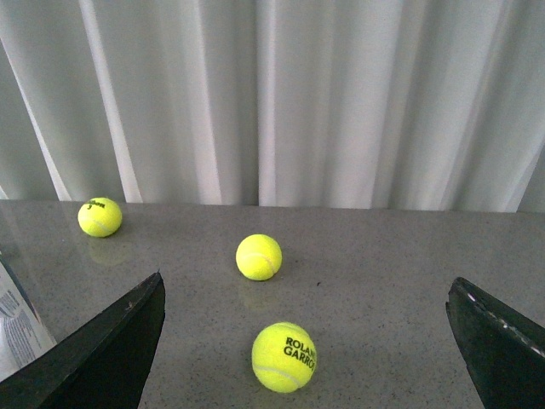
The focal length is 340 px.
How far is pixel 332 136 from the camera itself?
25.59 inches

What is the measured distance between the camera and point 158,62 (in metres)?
0.578

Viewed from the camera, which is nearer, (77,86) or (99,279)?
(99,279)

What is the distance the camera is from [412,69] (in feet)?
1.941

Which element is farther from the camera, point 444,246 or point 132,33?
point 444,246

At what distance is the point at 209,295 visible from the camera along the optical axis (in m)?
0.477

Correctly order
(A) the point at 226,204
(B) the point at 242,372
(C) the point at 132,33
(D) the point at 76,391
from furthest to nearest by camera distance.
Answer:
(A) the point at 226,204, (C) the point at 132,33, (B) the point at 242,372, (D) the point at 76,391

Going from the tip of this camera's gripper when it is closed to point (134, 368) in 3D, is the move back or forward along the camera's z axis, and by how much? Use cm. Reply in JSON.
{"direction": "back", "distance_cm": 1.7}

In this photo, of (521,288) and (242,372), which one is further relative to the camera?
(521,288)

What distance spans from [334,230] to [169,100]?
38.4cm

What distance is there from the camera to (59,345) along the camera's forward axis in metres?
0.070

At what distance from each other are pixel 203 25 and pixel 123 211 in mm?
380

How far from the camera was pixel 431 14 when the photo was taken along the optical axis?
1.784 ft

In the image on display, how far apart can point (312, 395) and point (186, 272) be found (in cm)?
26.1

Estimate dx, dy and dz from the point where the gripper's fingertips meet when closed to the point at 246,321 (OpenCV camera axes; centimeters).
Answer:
(-4.2, 12.3, 33.7)

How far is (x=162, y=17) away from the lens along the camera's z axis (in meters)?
0.535

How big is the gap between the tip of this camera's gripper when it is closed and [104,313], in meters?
0.052

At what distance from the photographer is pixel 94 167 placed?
2.299 ft

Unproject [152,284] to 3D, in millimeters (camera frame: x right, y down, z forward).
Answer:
(-32, 20, 92)

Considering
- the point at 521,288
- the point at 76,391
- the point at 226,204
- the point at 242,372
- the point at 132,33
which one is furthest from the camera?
the point at 226,204

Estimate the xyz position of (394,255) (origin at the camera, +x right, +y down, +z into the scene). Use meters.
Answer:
(0.203, 0.077, 0.563)

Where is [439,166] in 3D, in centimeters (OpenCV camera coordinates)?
(32.1, -8.1, 64.9)

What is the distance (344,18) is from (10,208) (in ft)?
2.403

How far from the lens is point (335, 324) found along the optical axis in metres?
0.437

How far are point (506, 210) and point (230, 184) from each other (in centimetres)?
57.1

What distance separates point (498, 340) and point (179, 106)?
0.626 metres

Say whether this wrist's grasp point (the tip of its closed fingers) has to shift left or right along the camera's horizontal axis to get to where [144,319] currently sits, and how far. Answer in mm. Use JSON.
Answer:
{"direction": "left", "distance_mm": 40}
